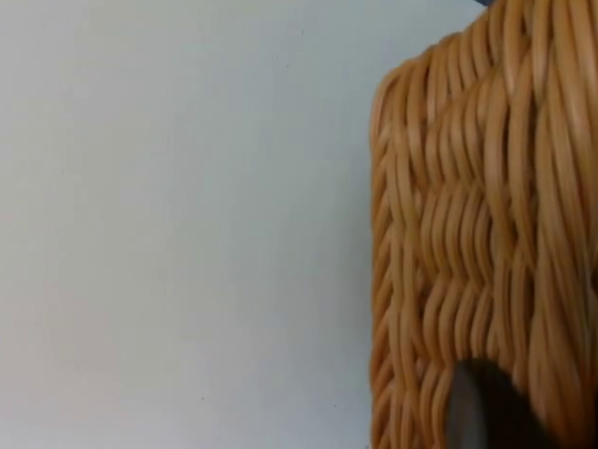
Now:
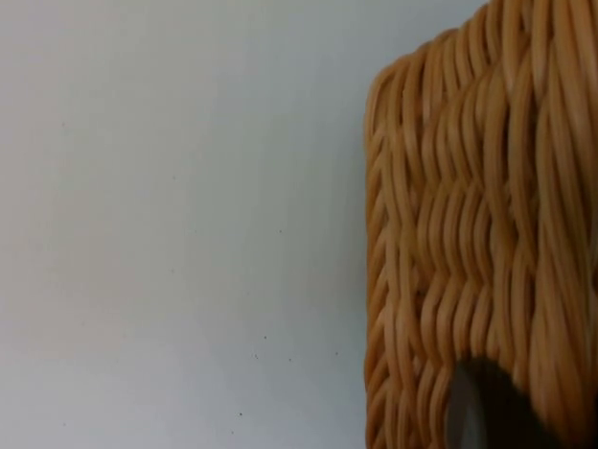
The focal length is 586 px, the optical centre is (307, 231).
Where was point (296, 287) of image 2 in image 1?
out of view
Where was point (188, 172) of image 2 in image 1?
[101, 360]
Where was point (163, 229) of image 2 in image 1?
[75, 426]
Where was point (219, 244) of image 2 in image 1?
[141, 431]
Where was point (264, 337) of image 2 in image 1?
out of view
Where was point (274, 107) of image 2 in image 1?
[194, 279]
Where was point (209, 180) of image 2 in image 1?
[126, 365]
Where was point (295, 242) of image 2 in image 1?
[228, 414]
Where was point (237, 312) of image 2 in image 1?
out of view
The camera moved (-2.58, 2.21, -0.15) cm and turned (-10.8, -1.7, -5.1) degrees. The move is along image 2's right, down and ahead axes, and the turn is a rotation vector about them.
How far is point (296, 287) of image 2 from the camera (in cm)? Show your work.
Match in image 1: out of view, so can't triangulate
Depth by eye ≈ 27.4 cm
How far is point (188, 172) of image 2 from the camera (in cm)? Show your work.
Match in image 1: (101, 360)
Lens distortion: small
Corrected for the turn = (101, 360) rotated by (10.8, 1.7, 5.1) degrees = (119, 230)
Shift in x = 119 − 188 = -69 px
Pixels from centre = 119 − 307 = -188 px
Depth = (focal length × move right − pixels from centre × move ahead) / shift = (586 × (-2.58) − (-188) × (-0.15)) / (-69) = (-1511.88 − 28.2) / (-69) = -1540.08 / (-69) = 22.3 cm
